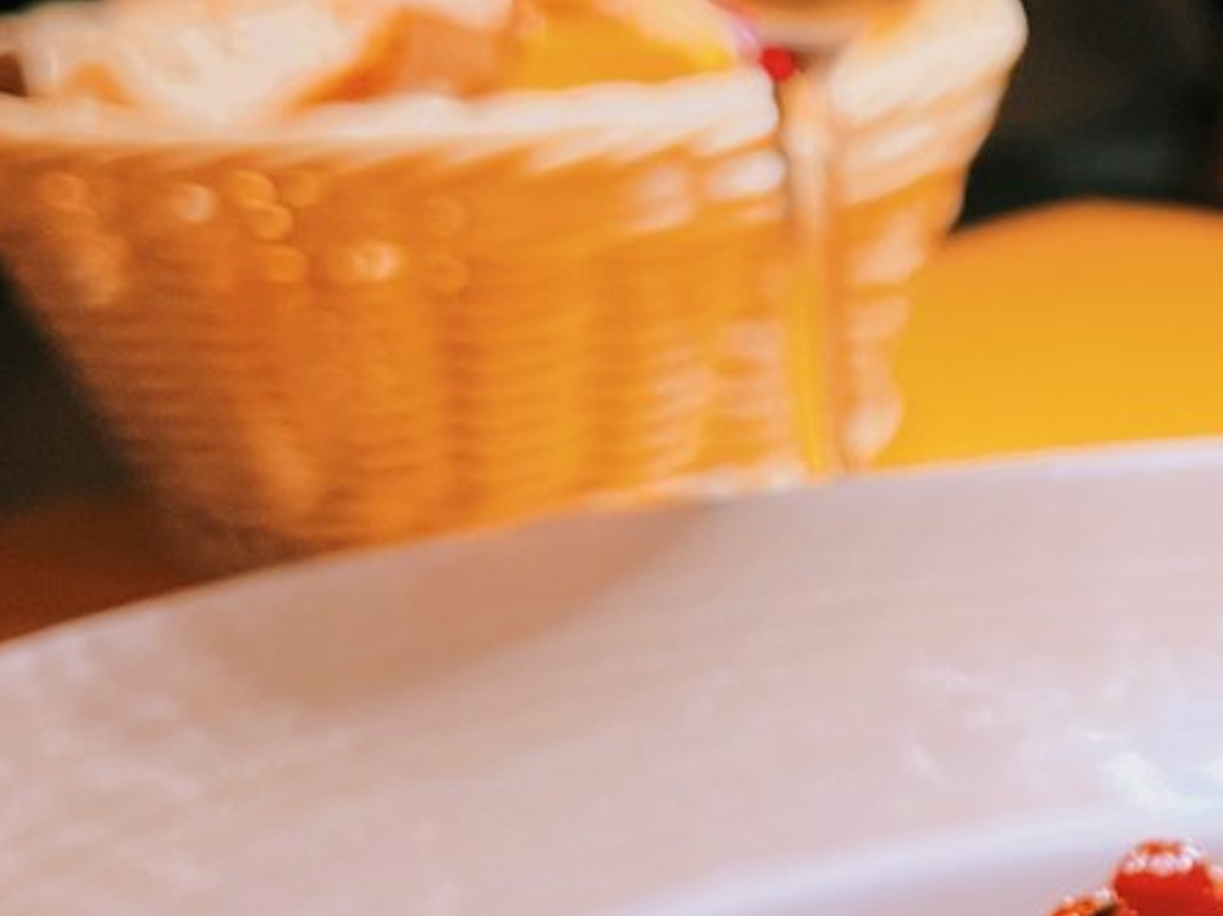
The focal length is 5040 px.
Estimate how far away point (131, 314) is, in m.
0.696
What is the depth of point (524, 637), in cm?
61.3
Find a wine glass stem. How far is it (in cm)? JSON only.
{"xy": [814, 272], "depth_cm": 67.5}
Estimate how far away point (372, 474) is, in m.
0.711
